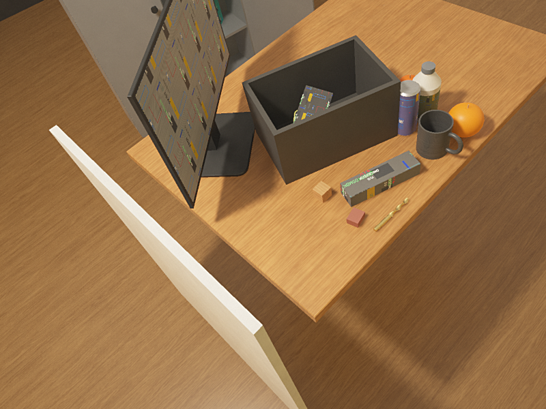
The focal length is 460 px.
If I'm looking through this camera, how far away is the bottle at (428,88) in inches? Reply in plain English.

The distance between the lens and the bottle at (428,88) is 41.4 inches.

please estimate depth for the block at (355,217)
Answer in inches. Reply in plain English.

The scene depth at the block at (355,217) is 39.1 inches.

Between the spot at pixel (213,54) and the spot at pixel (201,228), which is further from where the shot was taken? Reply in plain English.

In this photo, of the spot at pixel (201,228) and the spot at pixel (213,54), the more distant one is the spot at pixel (201,228).

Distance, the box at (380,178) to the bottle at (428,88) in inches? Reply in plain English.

The 3D distance between the box at (380,178) and the bottle at (428,88) comes to 9.4 inches.

